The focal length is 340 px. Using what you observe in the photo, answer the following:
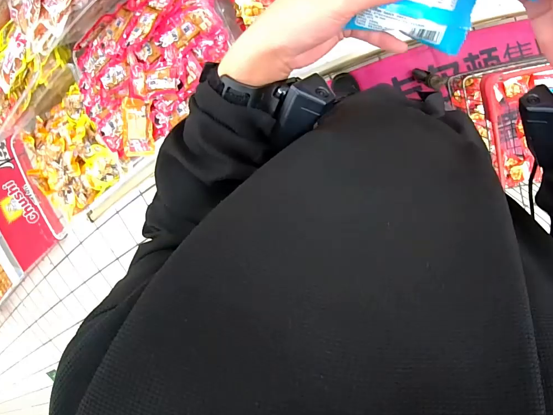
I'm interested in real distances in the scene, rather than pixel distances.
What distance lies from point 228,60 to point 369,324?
0.204 metres

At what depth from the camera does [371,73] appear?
122.6cm

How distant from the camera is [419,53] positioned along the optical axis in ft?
3.825

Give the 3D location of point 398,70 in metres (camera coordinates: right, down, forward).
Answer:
(0.443, -0.555, 1.208)

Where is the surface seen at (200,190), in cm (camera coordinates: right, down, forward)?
(-6.5, -1.5, 28.2)

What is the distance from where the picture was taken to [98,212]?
0.849 meters

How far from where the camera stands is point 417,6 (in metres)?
0.197

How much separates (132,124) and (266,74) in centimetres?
42.8

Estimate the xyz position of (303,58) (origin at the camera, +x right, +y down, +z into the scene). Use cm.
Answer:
(1.5, -11.3, 24.3)

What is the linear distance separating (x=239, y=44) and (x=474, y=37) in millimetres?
1325

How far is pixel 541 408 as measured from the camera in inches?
3.55

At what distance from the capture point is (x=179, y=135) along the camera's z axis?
287 millimetres

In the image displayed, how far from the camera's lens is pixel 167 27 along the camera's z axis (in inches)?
19.73

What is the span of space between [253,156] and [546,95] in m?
0.235

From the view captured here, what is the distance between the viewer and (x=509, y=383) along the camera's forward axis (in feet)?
0.341

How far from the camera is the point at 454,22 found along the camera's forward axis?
20.8 cm
